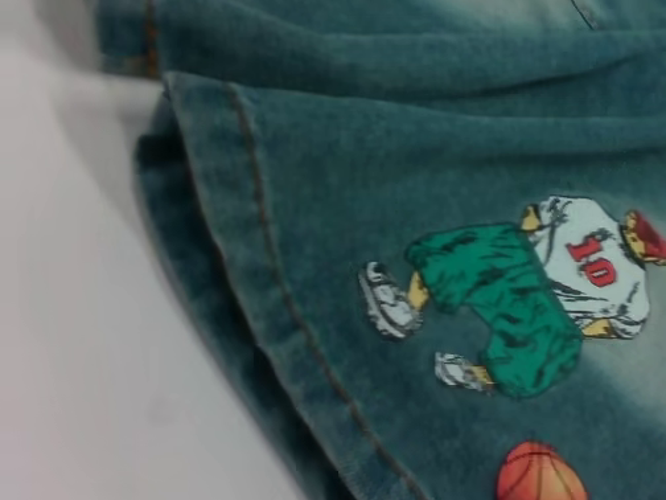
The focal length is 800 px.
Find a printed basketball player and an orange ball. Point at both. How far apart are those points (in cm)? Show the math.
Printed basketball player: at (541, 290), depth ~ 27.1 cm
Orange ball: at (541, 491), depth ~ 22.4 cm
Gap in the image plane ~ 5.3 cm
Depth gap = 27.1 - 22.4 = 4.7 cm
Straight-line distance = sqrt(gap in the image plane**2 + depth gap**2) = sqrt(5.3**2 + 4.7**2) = 7.1 cm
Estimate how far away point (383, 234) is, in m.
0.239
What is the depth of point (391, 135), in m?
0.237
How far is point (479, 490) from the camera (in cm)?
21.1
